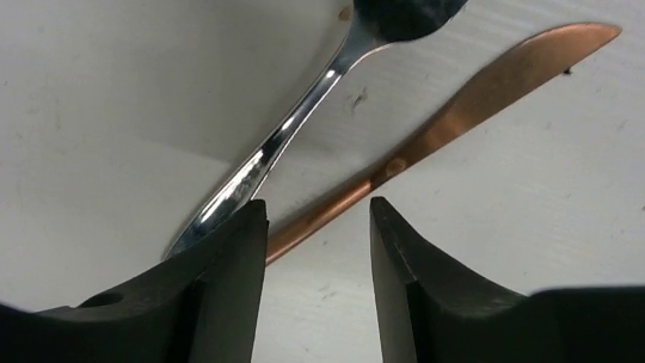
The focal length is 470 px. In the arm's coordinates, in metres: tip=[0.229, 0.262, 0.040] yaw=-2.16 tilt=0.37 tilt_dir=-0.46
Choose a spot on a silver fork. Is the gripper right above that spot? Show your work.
Silver fork: at (401, 0)
Going straight down, the gripper lands at: (321, 180)
Gap right in the picture ≈ 0.023 m
Gap up in the picture ≈ 0.062 m
Picture right, in the arm's axes = (cos(yaw), sin(yaw)) = (cos(-2.16), sin(-2.16)) = (-0.556, -0.831)
Picture up, in the arm's axes = (-sin(yaw), cos(yaw)) = (0.831, -0.556)
Move = gap right * picture right + gap up * picture up = 0.023 * (-0.556, -0.831) + 0.062 * (0.831, -0.556) = (0.039, -0.054) m
Target = tip + move = (0.229, 0.262) + (0.039, -0.054) = (0.268, 0.208) m
Length of the move = sqrt(0.039^2 + (-0.054)^2) = 0.067 m
Lined up (within 0.02 m)? 0.067 >= 0.02, so no
